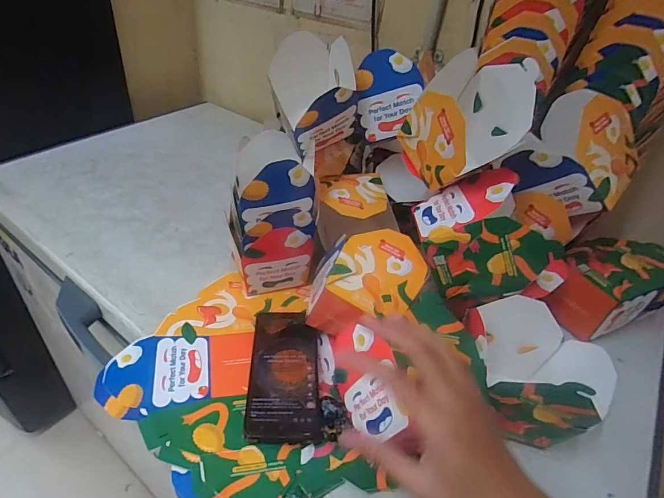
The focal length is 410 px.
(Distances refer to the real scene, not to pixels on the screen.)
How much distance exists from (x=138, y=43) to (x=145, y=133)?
254mm

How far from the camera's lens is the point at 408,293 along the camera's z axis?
0.47m

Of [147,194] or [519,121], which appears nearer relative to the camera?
[519,121]

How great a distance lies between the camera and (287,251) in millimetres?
527

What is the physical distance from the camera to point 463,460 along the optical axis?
9.89 inches

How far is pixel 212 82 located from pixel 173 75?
105mm

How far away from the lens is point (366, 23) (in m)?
0.82

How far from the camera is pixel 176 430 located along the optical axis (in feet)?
1.33

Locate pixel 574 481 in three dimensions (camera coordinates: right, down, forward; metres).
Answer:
(0.255, 0.247, 0.462)

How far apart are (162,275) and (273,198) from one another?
23.2cm

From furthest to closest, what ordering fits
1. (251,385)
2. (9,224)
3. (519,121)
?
(9,224) → (519,121) → (251,385)

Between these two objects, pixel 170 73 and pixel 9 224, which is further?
pixel 170 73

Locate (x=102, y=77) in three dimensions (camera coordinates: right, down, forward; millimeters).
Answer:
(-553, -412, 940)

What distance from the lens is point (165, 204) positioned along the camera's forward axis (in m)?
0.72

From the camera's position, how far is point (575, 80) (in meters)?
0.57

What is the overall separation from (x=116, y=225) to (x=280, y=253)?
323 millimetres

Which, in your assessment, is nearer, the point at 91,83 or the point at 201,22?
the point at 91,83

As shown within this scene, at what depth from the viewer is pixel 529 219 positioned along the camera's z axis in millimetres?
550

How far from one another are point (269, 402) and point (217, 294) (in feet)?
0.60

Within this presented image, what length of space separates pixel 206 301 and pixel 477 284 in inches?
13.38

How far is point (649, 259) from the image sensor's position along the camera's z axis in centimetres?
57.5

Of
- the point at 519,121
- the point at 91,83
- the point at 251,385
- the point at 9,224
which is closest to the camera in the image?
the point at 251,385

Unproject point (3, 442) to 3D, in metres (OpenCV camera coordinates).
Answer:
(-1.005, 0.593, 1.165)
